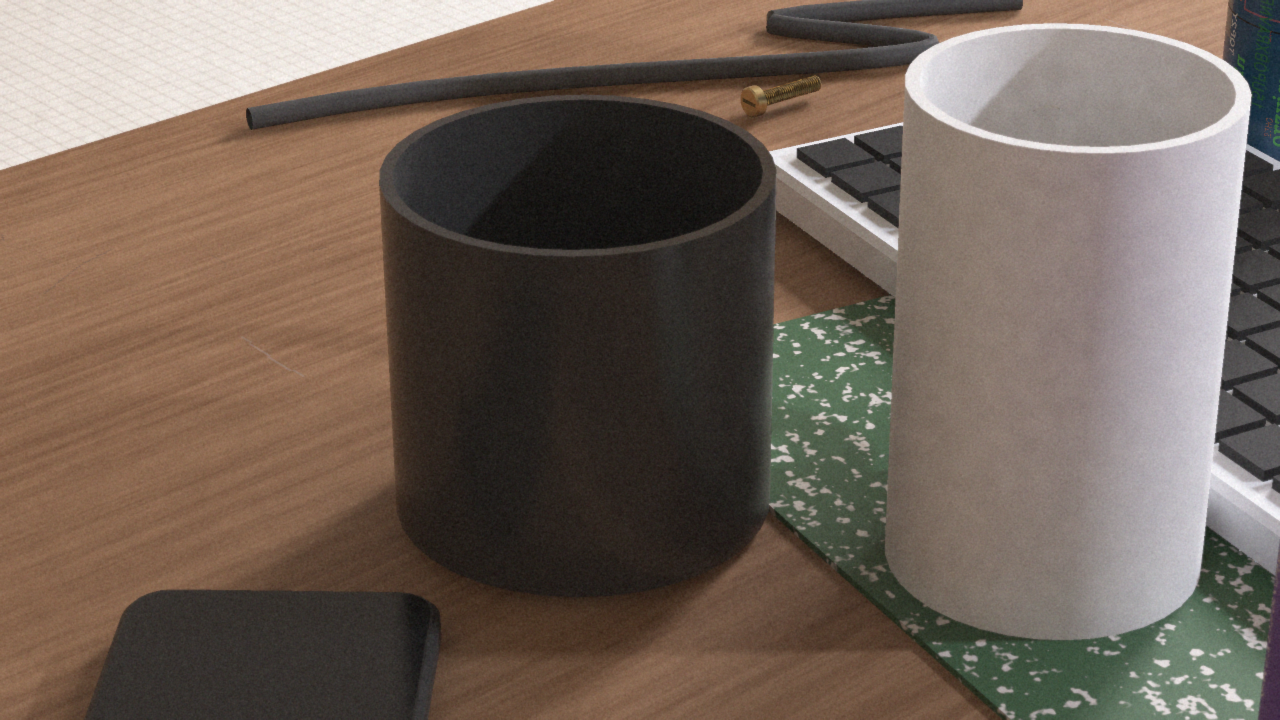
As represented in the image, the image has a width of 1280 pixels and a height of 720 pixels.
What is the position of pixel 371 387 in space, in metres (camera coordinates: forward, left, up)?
(0.691, 0.068, -0.007)

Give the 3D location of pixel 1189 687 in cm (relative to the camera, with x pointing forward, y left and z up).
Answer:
(56.9, -11.4, -6.8)

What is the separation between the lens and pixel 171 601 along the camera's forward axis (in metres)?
0.588

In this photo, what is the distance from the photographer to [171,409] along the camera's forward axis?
681 millimetres

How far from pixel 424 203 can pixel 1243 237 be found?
0.762ft

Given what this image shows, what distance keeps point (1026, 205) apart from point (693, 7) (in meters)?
0.403

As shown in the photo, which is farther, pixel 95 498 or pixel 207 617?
pixel 95 498

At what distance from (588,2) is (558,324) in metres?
0.382

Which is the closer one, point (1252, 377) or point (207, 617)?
point (207, 617)

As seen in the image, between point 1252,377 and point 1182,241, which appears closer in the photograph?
point 1182,241

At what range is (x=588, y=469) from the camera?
23.07 inches

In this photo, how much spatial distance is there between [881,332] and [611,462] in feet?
0.482

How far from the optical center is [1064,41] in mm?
593

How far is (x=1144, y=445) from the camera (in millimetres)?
566

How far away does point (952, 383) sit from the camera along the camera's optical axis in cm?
56.8

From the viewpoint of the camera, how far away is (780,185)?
76.9 centimetres

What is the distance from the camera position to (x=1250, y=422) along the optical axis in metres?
0.634

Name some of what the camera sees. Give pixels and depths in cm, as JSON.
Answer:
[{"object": "bolt", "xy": [764, 98], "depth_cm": 84.0}]
